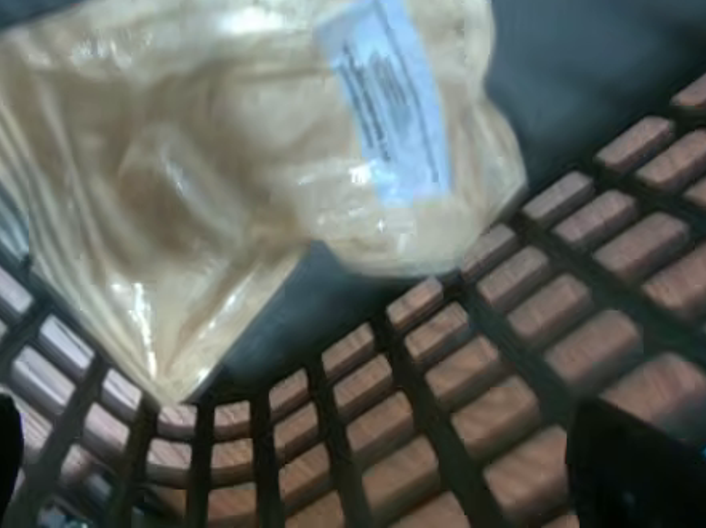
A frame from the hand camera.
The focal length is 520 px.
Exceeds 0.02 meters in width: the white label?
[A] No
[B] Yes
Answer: [B] Yes
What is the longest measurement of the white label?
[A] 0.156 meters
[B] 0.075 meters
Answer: [B] 0.075 meters
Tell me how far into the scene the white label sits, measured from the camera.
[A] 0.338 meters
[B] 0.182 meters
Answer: [B] 0.182 meters
